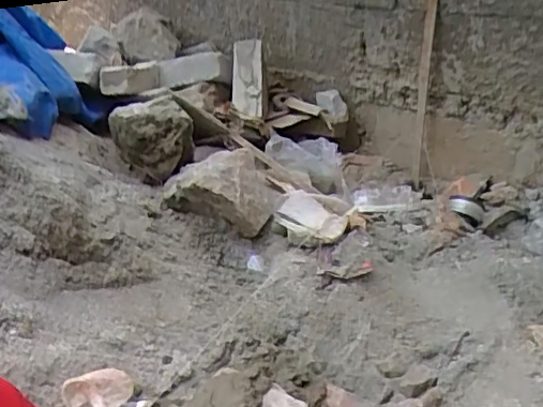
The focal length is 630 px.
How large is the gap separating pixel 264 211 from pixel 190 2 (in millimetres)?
877

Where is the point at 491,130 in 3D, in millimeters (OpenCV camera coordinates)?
(500, -167, 1413)

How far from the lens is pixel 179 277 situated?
1.176 m

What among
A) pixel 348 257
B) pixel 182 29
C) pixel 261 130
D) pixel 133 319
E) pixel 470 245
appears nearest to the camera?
pixel 133 319

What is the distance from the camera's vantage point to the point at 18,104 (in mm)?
1227

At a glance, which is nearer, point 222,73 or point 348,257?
point 348,257

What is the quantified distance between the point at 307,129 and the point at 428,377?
713 millimetres

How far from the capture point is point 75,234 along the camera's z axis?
1092 mm

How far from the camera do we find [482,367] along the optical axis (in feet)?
3.495

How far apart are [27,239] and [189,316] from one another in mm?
305

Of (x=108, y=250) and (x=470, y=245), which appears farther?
(x=470, y=245)

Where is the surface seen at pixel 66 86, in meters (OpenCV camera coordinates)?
(-0.457, -0.262, 1.413)

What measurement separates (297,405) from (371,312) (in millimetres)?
328

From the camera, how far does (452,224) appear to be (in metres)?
1.346

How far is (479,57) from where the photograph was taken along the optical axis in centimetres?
139.4

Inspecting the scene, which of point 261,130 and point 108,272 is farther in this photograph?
point 261,130

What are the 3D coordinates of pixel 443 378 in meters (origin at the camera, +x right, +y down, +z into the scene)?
(0.297, 0.301, 1.070)

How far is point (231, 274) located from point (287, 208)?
186mm

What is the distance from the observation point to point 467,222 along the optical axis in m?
1.381

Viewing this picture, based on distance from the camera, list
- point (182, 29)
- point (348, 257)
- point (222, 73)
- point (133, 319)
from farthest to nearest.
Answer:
point (182, 29)
point (222, 73)
point (348, 257)
point (133, 319)

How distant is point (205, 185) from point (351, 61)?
60.2 centimetres

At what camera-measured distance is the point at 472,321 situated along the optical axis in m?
1.139

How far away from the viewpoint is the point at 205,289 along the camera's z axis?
118.5 cm
